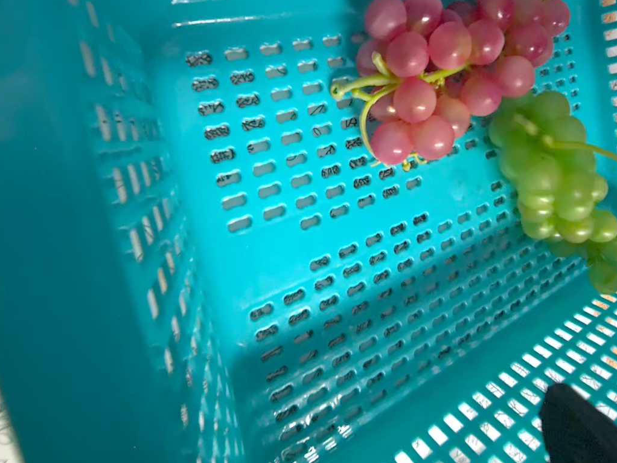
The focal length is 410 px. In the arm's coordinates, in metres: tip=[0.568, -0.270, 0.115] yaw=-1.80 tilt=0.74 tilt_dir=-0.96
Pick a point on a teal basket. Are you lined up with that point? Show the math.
Teal basket: at (282, 332)
Spot straight below the gripper: (234, 316)
Offset right in the image ~ 0.022 m
Offset up in the image ~ -0.009 m
Image right, in the arm's axes = (cos(yaw), sin(yaw)) = (cos(-1.80), sin(-1.80)) = (-0.227, -0.974)
Image up, in the arm's axes = (-sin(yaw), cos(yaw)) = (0.974, -0.227)
Move = offset right * image right + offset up * image up = 0.022 * (-0.227, -0.974) + (-0.009) * (0.974, -0.227) = (-0.014, -0.019) m
Goal = tip + move = (0.568, -0.270) + (-0.014, -0.019) = (0.554, -0.289) m
Distance to move = sqrt((-0.014)**2 + (-0.019)**2) = 0.024 m
Lined up (within 0.02 m)? 0.024 >= 0.02, so no
